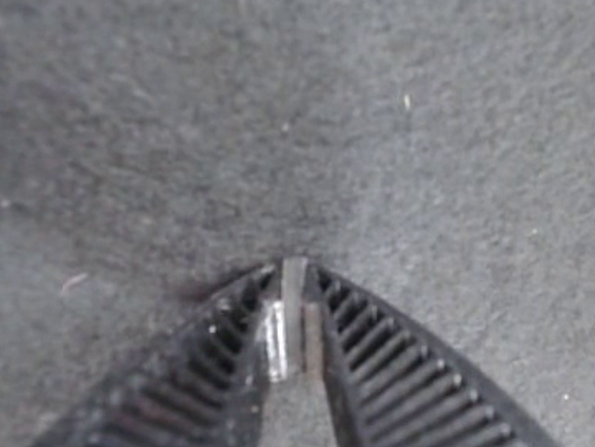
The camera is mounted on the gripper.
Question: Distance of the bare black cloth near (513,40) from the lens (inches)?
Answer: It's roughly 5.3in from the lens.

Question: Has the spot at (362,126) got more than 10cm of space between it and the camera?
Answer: Yep.

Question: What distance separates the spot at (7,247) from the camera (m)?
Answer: Estimated at 0.131m.

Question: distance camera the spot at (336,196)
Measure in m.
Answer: The camera is 0.141m from the spot at (336,196).

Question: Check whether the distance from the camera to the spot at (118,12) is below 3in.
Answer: Nope.

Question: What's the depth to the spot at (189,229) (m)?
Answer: That's 0.137m.

